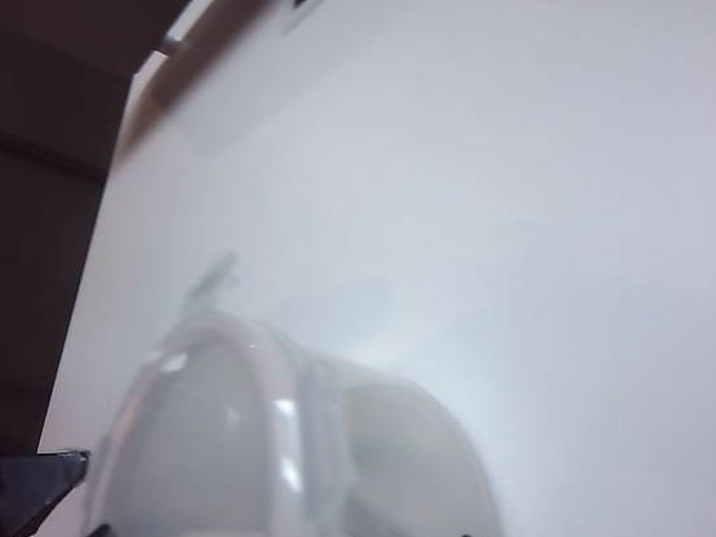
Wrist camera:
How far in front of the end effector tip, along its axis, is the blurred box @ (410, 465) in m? Estimated 0.095 m.
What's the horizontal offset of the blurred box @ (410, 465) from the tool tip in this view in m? Maybe 0.033 m to the right.
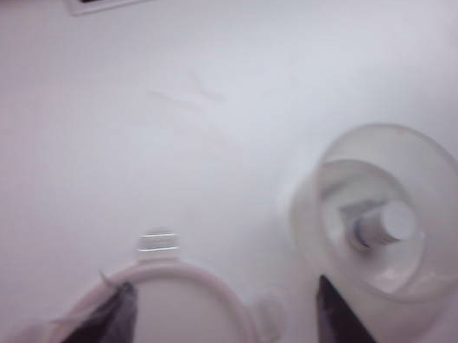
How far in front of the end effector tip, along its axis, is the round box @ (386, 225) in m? Estimated 0.182 m.
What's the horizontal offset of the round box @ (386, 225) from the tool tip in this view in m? Maybe 0.108 m to the right.
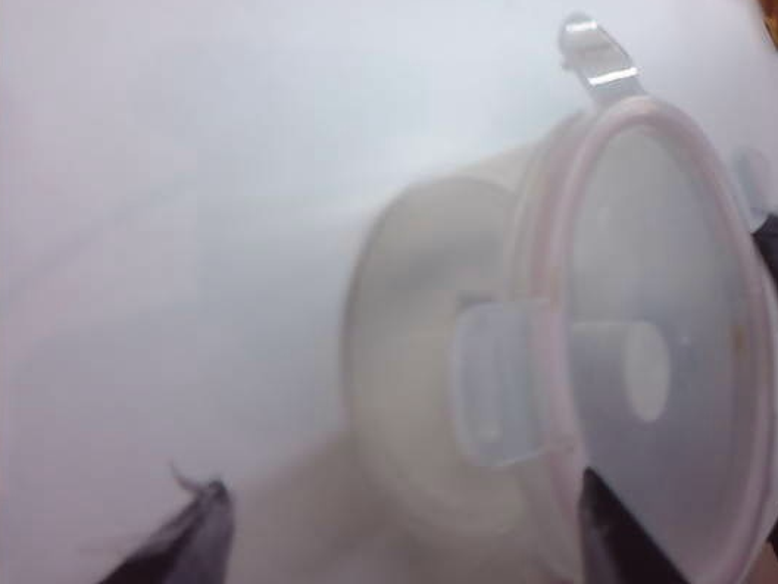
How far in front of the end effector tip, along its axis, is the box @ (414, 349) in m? Estimated 0.120 m.
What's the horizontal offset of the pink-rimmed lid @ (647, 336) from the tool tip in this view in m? Maybe 0.068 m to the right.
